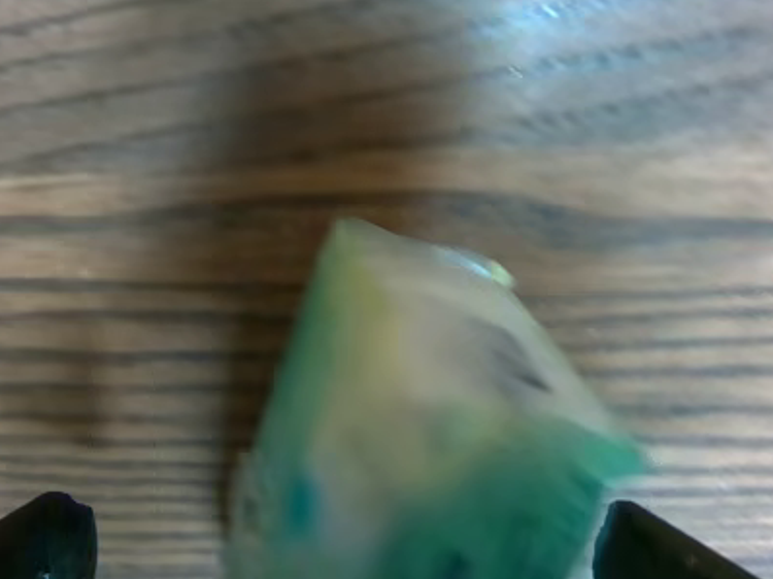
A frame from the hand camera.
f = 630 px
Should the arm shift up or down, in the image from its camera, to be aimed at the pale green packet at pixel (x=441, y=449)? Tell me briefly.

Up, in its own frame.

The pale green packet at pixel (x=441, y=449), left or right of the fingertips, and how much? Tell me briefly.

Roughly 0.9 cm to the right.

